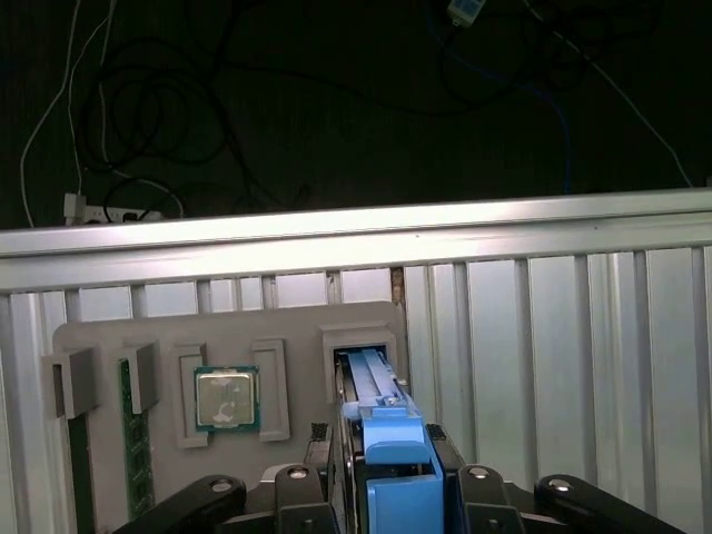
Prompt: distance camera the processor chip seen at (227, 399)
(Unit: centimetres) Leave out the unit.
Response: 25.1

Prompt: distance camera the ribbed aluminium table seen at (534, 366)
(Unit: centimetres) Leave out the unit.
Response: 28.2

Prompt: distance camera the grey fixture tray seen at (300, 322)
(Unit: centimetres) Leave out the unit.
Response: 26.5

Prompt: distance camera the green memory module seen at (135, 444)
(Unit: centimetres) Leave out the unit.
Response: 24.3

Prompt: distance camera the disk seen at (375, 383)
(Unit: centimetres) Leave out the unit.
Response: 17.7

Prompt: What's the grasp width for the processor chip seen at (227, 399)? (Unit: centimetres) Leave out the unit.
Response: 3.5

